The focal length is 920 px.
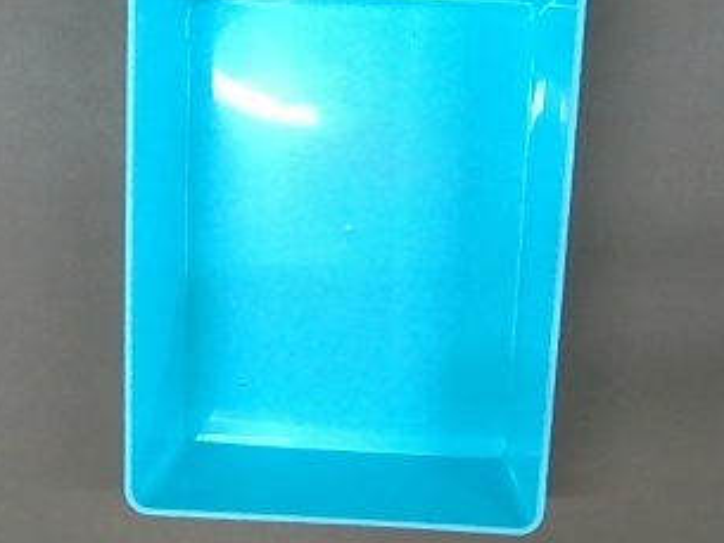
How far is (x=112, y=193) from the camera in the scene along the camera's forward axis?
23.70 inches

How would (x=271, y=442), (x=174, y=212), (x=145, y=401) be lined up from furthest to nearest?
(x=271, y=442) > (x=174, y=212) > (x=145, y=401)

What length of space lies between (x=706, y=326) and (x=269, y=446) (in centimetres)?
30.2

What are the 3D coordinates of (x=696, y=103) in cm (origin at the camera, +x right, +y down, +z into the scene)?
(21.3, -10.7, 58.4)

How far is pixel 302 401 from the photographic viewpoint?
2.034 feet

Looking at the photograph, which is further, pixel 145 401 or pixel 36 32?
pixel 36 32

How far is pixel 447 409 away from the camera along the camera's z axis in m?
0.618

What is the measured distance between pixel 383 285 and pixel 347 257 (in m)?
0.030

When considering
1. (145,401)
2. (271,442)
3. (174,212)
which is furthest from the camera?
(271,442)

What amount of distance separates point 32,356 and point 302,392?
0.603ft

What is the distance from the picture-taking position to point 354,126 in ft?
1.945

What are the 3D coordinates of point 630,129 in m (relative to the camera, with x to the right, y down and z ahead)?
(0.172, -0.091, 0.587)

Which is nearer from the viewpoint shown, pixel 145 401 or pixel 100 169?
pixel 145 401

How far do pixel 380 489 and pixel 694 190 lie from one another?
27.7 centimetres

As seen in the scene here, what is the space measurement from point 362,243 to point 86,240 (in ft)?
0.594

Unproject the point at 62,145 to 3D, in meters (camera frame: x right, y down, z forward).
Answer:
(-0.193, -0.081, 0.598)

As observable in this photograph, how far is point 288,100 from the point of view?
592mm

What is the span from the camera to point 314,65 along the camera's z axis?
23.16 inches

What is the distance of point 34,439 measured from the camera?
2.060ft

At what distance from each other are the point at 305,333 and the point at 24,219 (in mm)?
198

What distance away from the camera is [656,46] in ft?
1.901

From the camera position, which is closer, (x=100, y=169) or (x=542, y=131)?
(x=542, y=131)

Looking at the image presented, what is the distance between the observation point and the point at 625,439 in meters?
0.617
